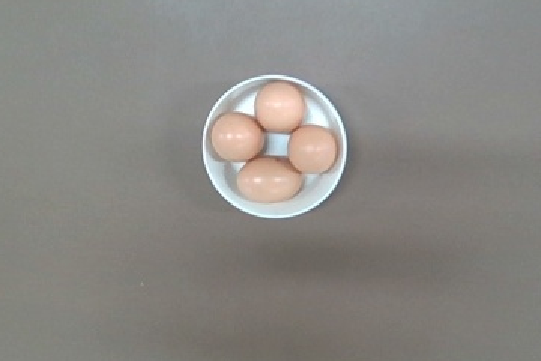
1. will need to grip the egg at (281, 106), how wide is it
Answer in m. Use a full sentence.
The width of the egg at (281, 106) is 0.039 m.
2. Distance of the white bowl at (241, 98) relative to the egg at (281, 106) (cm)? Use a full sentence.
In the real scene, the egg at (281, 106) and the white bowl at (241, 98) are separated by 5.0 cm, point to point.
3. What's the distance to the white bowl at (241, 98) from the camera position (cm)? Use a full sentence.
Seen from the camera, the white bowl at (241, 98) lies at a depth of 49.9 cm.
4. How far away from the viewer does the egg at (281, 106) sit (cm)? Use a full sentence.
From where the picture was taken, the egg at (281, 106) is about 46.6 cm away.
